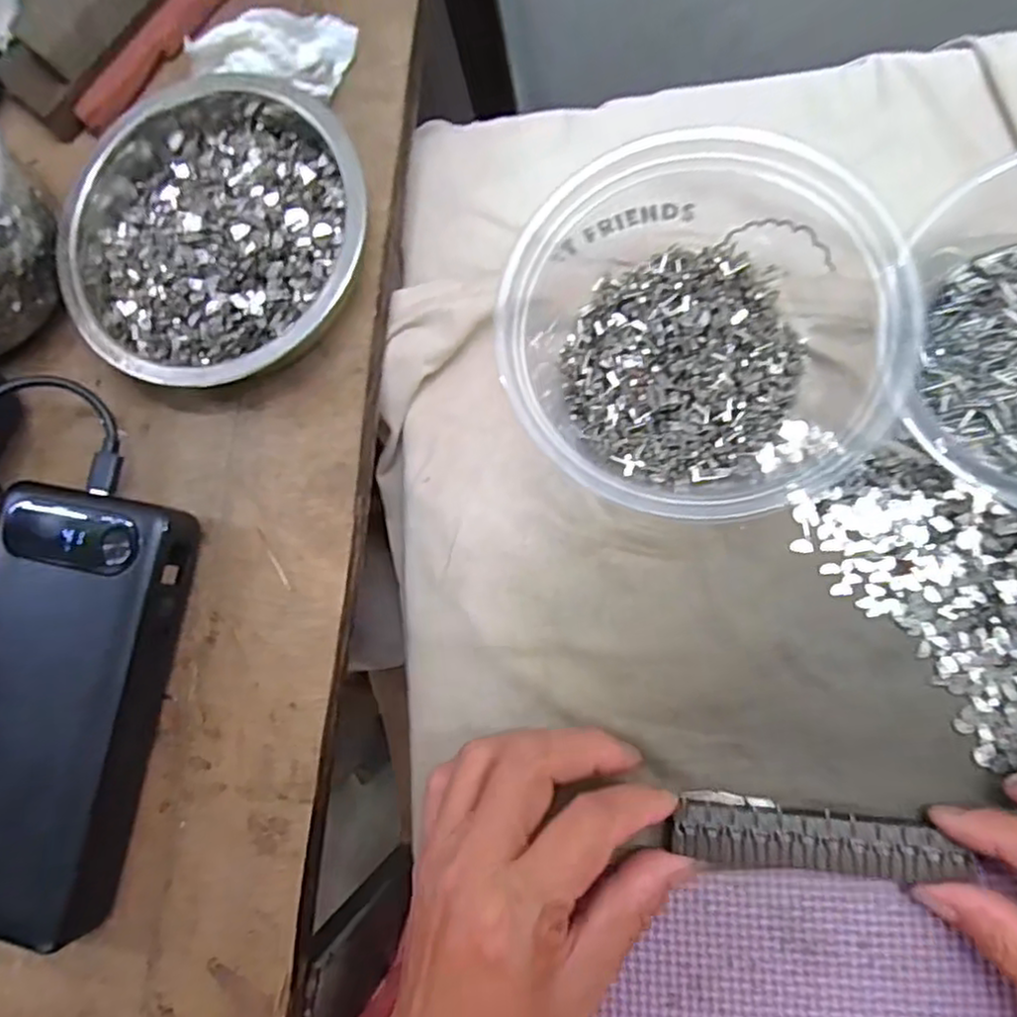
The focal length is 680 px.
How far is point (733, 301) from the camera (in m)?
0.227
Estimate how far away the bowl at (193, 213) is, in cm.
26.8
